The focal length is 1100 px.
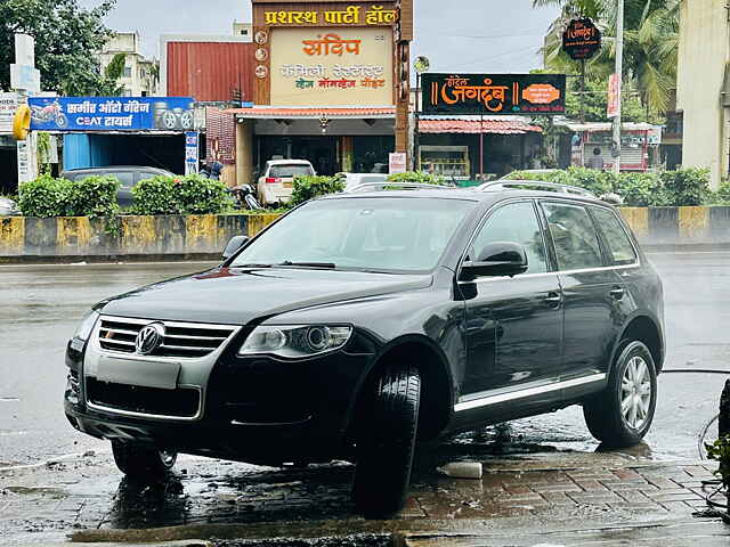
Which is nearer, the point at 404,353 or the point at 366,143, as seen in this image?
the point at 404,353

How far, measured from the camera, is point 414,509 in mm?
5668

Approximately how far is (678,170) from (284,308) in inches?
854

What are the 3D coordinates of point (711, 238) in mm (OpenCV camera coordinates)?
(7762, -780, 24719)

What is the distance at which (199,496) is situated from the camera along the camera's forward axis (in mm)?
6145

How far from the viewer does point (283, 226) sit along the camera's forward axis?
708 cm

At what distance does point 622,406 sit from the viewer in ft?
24.0

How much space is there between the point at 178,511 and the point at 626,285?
11.0 ft

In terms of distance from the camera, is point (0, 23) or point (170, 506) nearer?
point (170, 506)

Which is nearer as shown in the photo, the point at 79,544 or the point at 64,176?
the point at 79,544

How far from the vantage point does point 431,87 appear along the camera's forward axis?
122ft

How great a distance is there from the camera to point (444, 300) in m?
5.88

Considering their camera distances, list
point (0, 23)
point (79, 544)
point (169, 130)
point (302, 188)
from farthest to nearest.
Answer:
point (0, 23) > point (169, 130) > point (302, 188) > point (79, 544)

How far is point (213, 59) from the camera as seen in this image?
47375 millimetres

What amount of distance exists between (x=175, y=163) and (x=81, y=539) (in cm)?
3892

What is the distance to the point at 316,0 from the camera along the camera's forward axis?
41562mm

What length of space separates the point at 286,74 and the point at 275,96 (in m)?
0.94

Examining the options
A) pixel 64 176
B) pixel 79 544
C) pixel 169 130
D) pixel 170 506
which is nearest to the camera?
pixel 79 544

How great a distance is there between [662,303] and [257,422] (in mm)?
3884

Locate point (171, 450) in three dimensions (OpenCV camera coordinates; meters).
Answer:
(-0.93, 0.85, 5.30)

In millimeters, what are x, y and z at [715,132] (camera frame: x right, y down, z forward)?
(11006, -4420, 34594)

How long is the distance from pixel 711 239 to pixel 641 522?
20.4 metres

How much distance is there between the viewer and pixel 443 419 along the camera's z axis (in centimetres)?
586
